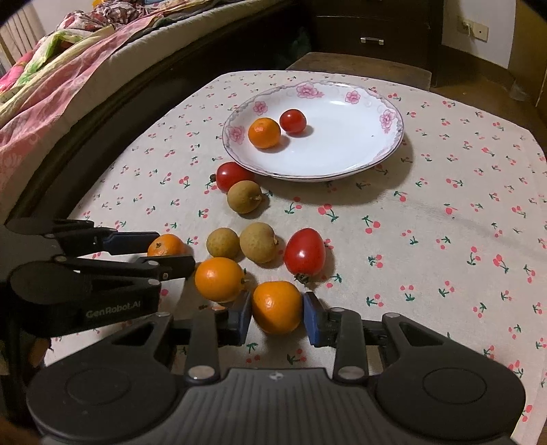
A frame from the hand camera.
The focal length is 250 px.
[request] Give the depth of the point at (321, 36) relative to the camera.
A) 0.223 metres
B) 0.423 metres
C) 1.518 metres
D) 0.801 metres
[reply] D
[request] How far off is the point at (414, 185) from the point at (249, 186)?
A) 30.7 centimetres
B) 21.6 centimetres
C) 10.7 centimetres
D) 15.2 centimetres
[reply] D
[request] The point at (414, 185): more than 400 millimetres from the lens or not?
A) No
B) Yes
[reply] A
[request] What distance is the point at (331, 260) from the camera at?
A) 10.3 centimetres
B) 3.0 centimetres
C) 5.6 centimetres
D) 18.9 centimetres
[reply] D
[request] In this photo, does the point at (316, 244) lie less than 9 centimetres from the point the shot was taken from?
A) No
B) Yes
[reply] A
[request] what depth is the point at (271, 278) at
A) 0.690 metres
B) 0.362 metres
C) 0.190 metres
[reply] C
